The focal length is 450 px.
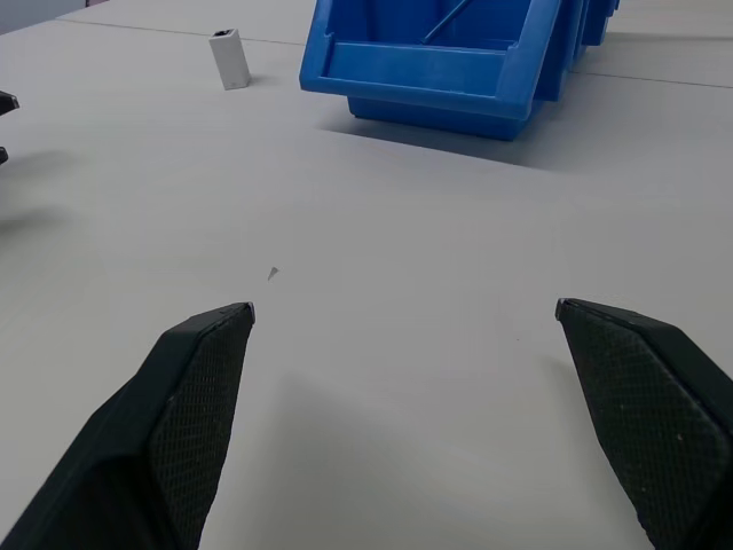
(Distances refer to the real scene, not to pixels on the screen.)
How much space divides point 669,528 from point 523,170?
0.541 ft

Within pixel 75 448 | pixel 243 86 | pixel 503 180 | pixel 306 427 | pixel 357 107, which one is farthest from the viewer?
pixel 243 86

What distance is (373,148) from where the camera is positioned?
23.6cm

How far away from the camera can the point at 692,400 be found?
61 millimetres

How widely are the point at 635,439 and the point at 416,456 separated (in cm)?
5.2

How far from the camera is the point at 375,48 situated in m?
0.215

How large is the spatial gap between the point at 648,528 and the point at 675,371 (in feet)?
0.084

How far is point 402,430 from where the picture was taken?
4.56 inches

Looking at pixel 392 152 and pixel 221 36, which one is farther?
pixel 221 36

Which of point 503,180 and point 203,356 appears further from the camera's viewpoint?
point 503,180

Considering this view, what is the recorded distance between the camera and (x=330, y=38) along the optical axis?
22.4cm

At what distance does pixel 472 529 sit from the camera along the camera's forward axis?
9.6 cm

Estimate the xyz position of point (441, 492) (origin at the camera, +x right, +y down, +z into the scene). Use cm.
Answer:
(1.8, 4.9, 10.4)

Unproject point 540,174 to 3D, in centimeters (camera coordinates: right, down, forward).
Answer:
(7.9, -4.6, 19.9)

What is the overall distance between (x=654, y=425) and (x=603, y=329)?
0.021m

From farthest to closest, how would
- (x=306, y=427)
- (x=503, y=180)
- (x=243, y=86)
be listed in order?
(x=243, y=86), (x=503, y=180), (x=306, y=427)

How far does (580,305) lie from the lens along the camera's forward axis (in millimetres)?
97

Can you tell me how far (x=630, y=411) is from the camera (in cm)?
7.5

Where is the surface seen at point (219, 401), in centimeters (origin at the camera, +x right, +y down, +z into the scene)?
(-2.6, 2.2, 8.0)

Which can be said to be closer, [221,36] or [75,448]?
[75,448]

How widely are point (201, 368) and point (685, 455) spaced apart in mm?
72

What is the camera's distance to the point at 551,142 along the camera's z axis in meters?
0.216

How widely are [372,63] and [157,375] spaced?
0.193 metres
